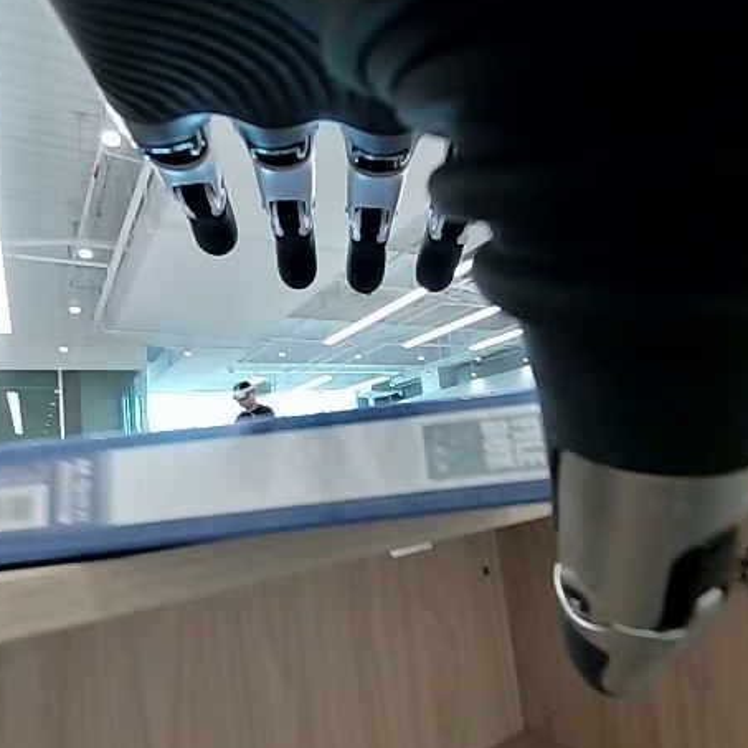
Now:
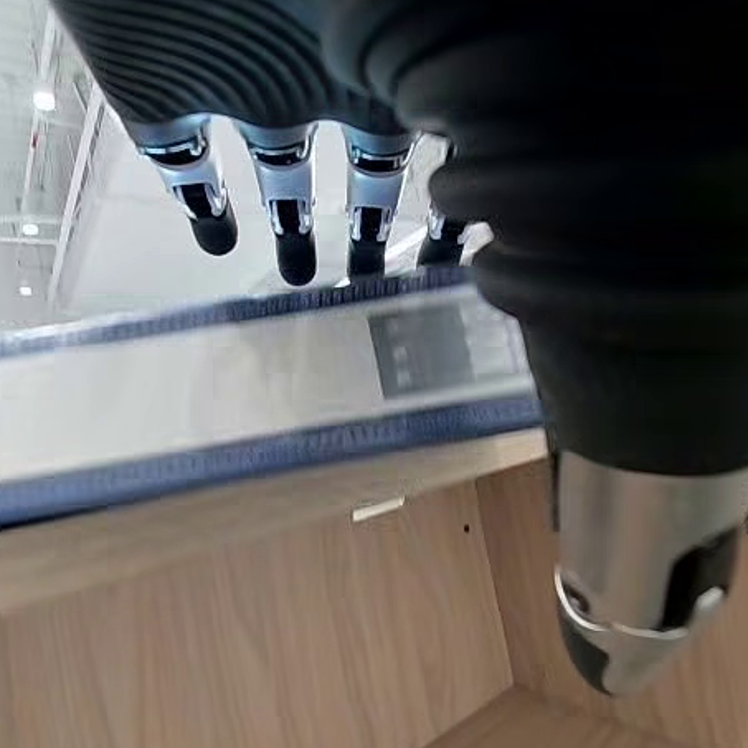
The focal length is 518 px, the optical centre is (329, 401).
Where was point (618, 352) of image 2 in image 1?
on the gripper
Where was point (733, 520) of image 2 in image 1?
on the gripper
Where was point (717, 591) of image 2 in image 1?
on the gripper
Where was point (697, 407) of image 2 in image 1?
on the gripper
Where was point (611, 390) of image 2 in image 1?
on the gripper
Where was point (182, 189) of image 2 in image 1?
on the gripper
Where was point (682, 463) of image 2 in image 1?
on the gripper
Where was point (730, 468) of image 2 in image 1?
on the gripper
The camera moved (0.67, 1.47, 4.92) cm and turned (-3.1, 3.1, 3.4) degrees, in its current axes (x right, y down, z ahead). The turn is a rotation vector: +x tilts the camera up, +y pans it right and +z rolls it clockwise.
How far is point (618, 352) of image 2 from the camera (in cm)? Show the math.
Match in image 1: it moves with the camera, so can't triangulate
Depth by eye: about 6.2 cm
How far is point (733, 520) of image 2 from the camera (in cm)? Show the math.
Match in image 1: it moves with the camera, so can't triangulate
Depth by eye: about 7.2 cm
